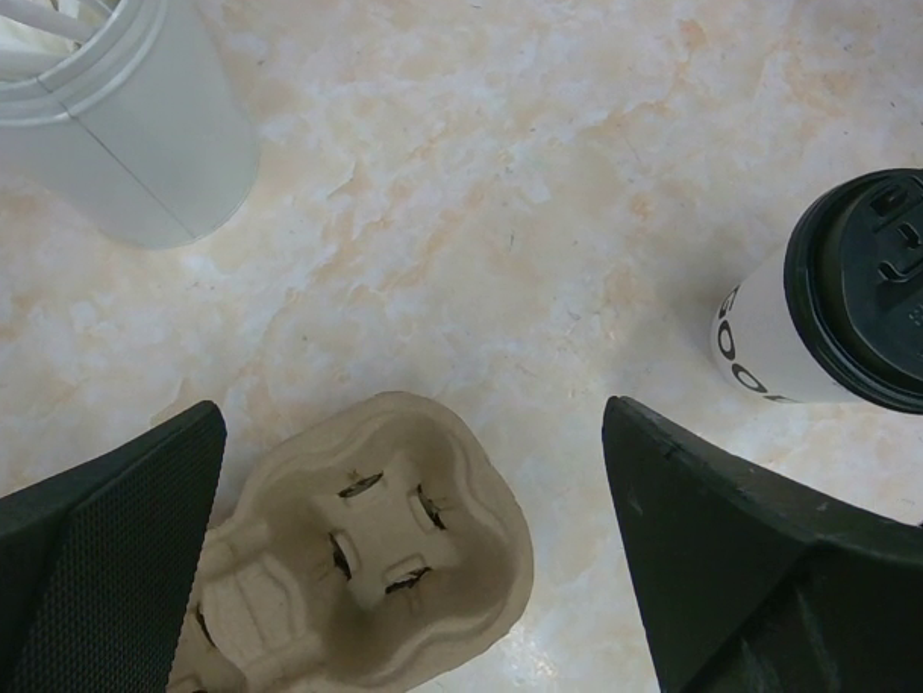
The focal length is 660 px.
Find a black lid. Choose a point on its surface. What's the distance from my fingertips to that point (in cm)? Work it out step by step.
Where the fingertips would meet: pixel (412, 414), depth ≈ 14.9 cm
Black lid: pixel (917, 246), depth ≈ 22.5 cm
Ahead = object depth - fingertip depth = 22.5 - 14.9 = 7.6 cm
Right of the fingertips ≈ 17.6 cm
Down from the fingertips ≈ -4.8 cm
Total distance = √(ahead² + right² + down²) = √(7.6² + 17.6² + (-4.8)²) = 19.8 cm
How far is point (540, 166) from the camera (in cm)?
36.1
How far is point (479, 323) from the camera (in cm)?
34.3
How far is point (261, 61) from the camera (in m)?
0.377
